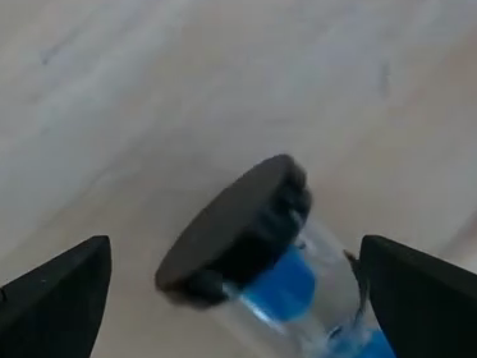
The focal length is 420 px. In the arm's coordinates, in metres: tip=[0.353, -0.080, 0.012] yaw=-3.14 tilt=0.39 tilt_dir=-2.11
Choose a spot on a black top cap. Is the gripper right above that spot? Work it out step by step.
Black top cap: at (241, 232)
Spot straight below the gripper: (233, 249)
Gap right in the picture ≈ -0.005 m
Gap up in the picture ≈ 0.008 m
Picture right, in the arm's axes = (cos(yaw), sin(yaw)) = (cos(-3.14), sin(-3.14)) = (-1.000, -0.002)
Picture up, in the arm's axes = (-sin(yaw), cos(yaw)) = (0.002, -1.000)
Move = gap right · picture right + gap up · picture up = -0.005 · (-1.000, -0.002) + 0.008 · (0.002, -1.000) = (0.005, -0.008) m
New position = tip + move = (0.353, -0.080) + (0.005, -0.008) = (0.358, -0.088) m
Distance to move = √(0.005² + (-0.008)²) = 0.009 m
Lined up (within 0.02 m)? 0.009 < 0.02, so yes
